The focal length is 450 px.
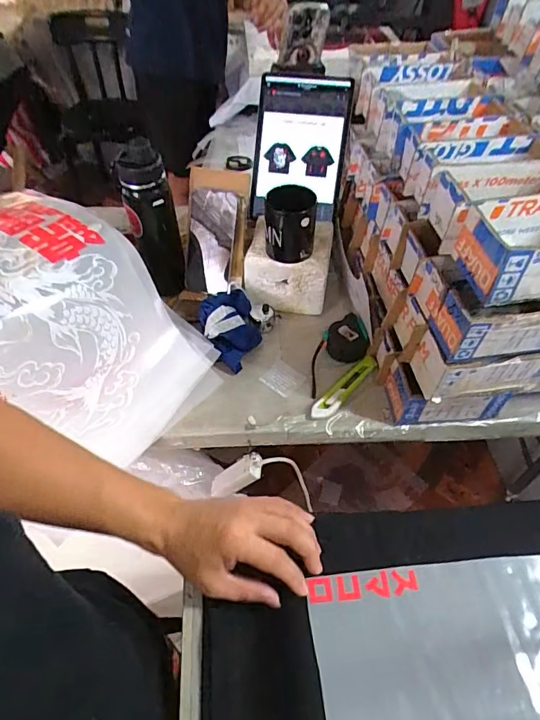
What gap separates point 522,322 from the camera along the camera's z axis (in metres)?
0.510

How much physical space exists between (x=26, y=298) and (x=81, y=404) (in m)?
0.165

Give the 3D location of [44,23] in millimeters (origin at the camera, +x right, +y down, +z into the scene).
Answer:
(-981, -1468, 1972)

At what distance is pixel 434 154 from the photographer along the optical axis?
58.6 cm

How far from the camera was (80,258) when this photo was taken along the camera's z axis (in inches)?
24.46

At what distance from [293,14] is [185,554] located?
823mm

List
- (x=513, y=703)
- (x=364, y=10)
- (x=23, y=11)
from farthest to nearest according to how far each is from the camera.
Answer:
1. (x=23, y=11)
2. (x=364, y=10)
3. (x=513, y=703)

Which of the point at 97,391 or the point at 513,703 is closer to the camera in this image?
the point at 513,703

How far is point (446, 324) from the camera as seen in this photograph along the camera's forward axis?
554 millimetres

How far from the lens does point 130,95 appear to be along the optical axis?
2265 mm

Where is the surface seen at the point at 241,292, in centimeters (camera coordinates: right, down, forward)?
(-5.0, -11.6, 77.8)

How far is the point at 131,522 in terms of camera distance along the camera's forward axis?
15.74 inches

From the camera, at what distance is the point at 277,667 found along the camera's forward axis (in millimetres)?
405

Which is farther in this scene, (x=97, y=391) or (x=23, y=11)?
(x=23, y=11)

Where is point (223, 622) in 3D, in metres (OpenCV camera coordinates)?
(-0.043, 0.241, 0.415)

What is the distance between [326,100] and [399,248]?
0.362m

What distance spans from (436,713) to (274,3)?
56.45 inches

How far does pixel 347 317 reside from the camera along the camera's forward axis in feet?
2.603

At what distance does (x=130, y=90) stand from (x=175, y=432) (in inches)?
85.02

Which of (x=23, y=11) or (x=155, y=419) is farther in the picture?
(x=23, y=11)

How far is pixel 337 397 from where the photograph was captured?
2.314 feet

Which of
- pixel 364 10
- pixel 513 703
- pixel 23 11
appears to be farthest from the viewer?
pixel 23 11

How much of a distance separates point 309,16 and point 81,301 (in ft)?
1.987
